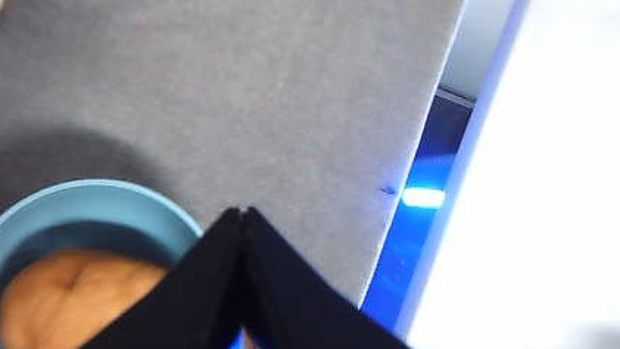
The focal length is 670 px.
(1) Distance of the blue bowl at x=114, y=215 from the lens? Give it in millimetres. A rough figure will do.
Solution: roughly 331mm
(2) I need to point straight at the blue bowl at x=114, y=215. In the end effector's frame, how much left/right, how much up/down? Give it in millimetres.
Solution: 64mm left, then 101mm down
